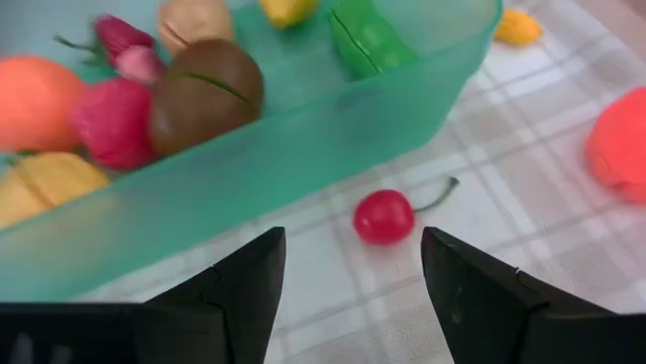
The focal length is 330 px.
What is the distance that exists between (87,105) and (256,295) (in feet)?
0.450

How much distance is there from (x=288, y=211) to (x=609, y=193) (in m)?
0.143

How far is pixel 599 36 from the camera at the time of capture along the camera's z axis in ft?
0.570

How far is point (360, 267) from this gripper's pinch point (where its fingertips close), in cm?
3.9

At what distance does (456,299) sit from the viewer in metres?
0.082

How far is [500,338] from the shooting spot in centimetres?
6.5

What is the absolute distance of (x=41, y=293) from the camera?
0.141 meters

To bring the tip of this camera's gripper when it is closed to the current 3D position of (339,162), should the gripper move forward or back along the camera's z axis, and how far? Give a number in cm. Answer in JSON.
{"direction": "forward", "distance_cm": 3.6}

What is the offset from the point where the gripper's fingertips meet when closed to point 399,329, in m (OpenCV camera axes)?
(0.019, 0.038, 0.020)

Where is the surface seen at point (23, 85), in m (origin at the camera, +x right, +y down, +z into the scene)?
(-0.151, -0.050, 0.161)

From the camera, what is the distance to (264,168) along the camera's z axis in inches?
4.91

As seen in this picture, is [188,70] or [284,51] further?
[284,51]

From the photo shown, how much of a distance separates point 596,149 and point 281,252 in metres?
0.141

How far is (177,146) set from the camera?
14.6 cm

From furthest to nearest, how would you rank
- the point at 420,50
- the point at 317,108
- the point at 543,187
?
the point at 420,50, the point at 543,187, the point at 317,108

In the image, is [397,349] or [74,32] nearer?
[397,349]

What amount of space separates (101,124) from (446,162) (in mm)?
166

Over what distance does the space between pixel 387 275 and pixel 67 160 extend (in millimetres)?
151

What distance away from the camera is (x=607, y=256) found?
0.129m

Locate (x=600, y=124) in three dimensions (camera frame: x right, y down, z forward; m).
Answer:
(0.118, -0.026, 0.139)

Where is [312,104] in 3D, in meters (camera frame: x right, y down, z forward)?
(-0.004, -0.025, 0.103)

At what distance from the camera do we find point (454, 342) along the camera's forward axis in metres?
0.084

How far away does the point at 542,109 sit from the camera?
0.544 feet

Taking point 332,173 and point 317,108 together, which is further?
point 332,173

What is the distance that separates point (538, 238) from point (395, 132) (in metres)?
0.075

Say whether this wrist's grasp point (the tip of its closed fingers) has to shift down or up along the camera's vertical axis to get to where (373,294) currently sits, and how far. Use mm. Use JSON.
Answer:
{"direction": "down", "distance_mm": 27}

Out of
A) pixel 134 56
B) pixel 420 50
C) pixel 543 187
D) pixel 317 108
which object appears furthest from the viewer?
pixel 134 56
